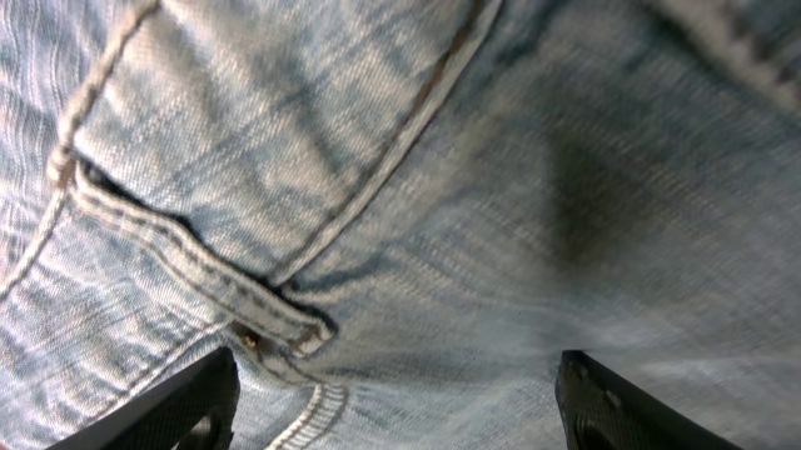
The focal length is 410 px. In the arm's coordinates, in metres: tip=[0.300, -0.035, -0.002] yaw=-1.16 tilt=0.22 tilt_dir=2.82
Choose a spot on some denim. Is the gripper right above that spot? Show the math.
Denim: pixel (404, 194)
Going straight down, the gripper lands at: (398, 361)
Error right in the picture ≈ 0.000 m
Error up in the picture ≈ 0.046 m
Picture right, in the arm's axes = (cos(yaw), sin(yaw)) = (cos(-1.16), sin(-1.16)) = (0.399, -0.917)
Picture up, in the arm's axes = (-sin(yaw), cos(yaw)) = (0.917, 0.399)
Move = error right × picture right + error up × picture up = 0.000 × (0.399, -0.917) + 0.046 × (0.917, 0.399) = (0.042, 0.018) m
New position = tip + move = (0.300, -0.035) + (0.042, 0.018) = (0.342, -0.017) m
Length of the move = √(0.042² + 0.018²) = 0.046 m
Lined up (within 0.02 m)? 0.046 ≥ 0.02, so no
